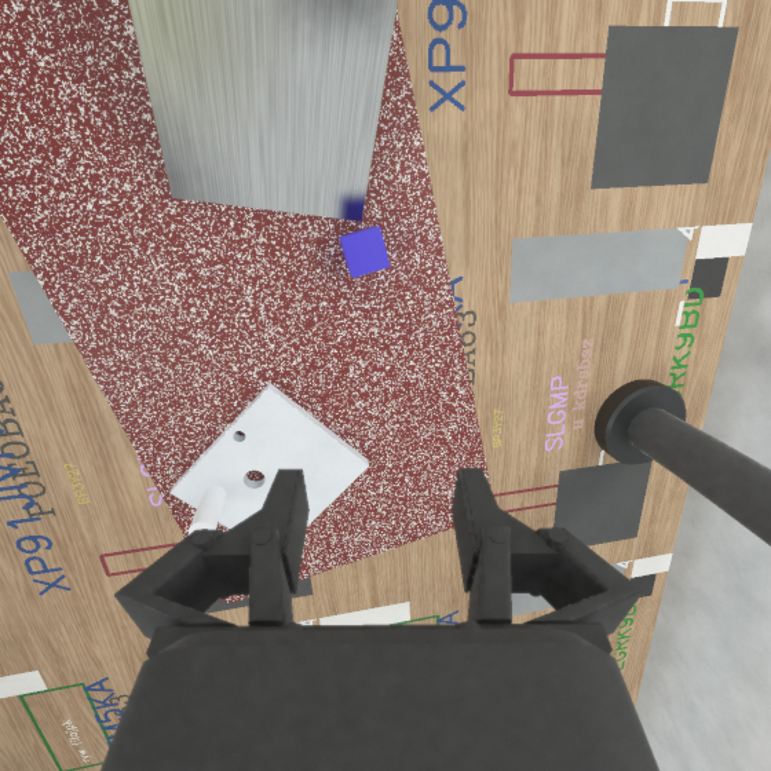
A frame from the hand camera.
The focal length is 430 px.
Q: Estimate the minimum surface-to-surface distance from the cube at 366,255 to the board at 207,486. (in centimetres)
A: 11.5
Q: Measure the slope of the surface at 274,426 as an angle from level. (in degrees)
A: 0
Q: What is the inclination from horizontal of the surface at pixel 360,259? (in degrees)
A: 0
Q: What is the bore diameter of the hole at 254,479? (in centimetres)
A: 1.9
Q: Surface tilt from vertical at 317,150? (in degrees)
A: 56
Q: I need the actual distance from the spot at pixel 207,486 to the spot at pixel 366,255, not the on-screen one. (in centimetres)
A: 24.4
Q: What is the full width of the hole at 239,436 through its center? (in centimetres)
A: 1.1
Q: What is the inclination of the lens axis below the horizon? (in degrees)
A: 67
